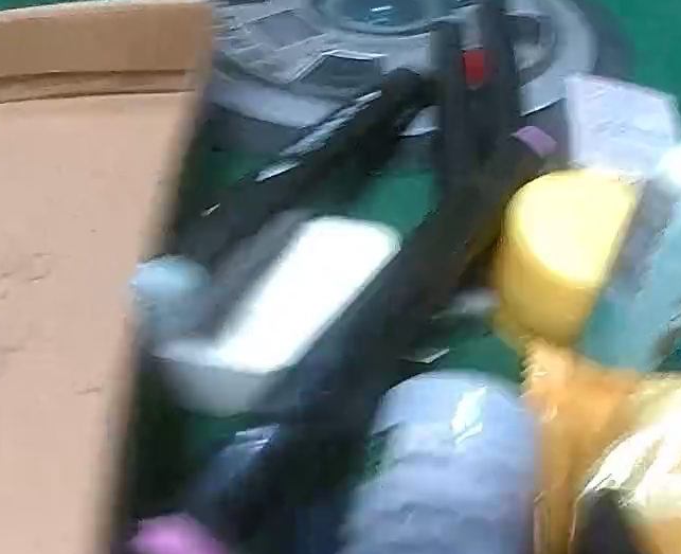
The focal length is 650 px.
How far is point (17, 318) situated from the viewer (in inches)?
6.42

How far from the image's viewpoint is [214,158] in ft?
0.684

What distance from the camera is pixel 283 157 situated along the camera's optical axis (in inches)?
6.24

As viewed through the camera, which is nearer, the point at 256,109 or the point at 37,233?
the point at 37,233

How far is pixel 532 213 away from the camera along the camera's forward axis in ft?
0.492

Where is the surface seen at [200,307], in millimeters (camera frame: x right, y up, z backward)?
(-28, -6, -129)

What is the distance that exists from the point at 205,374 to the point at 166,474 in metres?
0.027

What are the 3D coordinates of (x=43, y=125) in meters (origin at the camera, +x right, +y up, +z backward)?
(-0.109, 0.056, -0.215)

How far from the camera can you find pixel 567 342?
14.8 cm

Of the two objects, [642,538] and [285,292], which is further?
[285,292]

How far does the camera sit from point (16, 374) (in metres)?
0.152

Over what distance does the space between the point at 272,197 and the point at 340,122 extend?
0.131ft

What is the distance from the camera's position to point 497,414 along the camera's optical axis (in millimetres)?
108

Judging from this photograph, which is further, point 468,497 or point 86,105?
point 86,105

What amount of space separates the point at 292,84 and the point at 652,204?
0.161 metres

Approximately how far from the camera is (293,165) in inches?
6.09

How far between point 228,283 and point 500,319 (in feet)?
0.230

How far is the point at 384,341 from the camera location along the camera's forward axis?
0.125 m

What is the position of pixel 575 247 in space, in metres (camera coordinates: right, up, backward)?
(0.054, 0.007, -0.143)

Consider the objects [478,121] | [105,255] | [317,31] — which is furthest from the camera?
[317,31]

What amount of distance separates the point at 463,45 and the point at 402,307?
0.147 meters

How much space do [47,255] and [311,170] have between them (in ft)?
0.274

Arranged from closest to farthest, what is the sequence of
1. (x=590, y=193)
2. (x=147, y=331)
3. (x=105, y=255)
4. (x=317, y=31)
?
1. (x=147, y=331)
2. (x=590, y=193)
3. (x=105, y=255)
4. (x=317, y=31)
